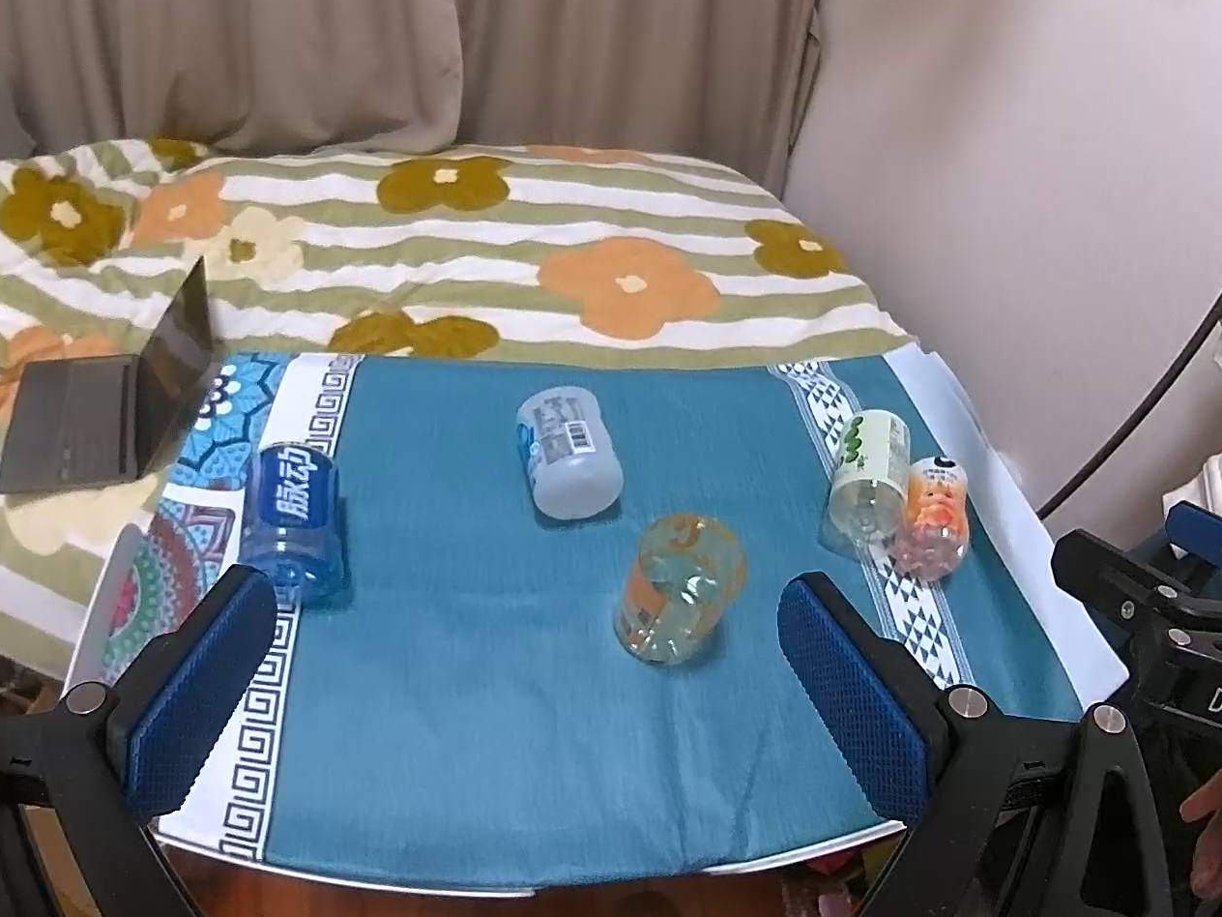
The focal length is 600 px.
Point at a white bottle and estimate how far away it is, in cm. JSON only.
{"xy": [564, 440], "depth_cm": 38.3}
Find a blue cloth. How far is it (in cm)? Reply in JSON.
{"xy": [473, 732], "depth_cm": 29.8}
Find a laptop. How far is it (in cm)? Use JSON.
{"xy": [91, 423], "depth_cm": 66.5}
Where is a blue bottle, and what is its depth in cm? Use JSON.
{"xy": [290, 536], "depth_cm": 31.9}
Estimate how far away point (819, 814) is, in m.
0.257
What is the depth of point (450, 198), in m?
1.098
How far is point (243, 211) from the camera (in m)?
1.064
